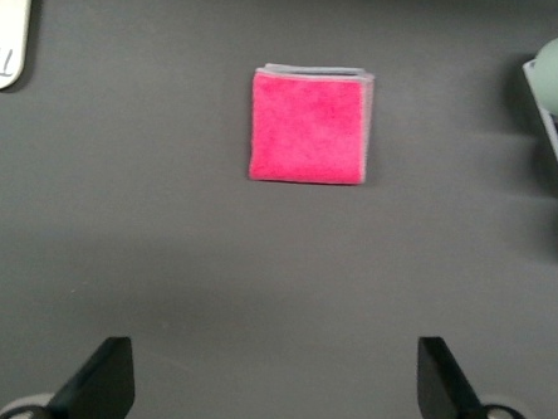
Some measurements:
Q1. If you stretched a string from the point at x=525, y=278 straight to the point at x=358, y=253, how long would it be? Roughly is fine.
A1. 185 mm.

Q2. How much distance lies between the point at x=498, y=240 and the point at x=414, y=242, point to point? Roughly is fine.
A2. 91 mm.

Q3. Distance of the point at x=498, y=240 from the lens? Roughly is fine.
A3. 520 mm.

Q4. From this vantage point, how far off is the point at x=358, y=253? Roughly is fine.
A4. 534 mm.

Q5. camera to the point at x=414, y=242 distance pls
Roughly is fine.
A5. 527 mm.

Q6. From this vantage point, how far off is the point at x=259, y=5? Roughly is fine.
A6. 501 mm.

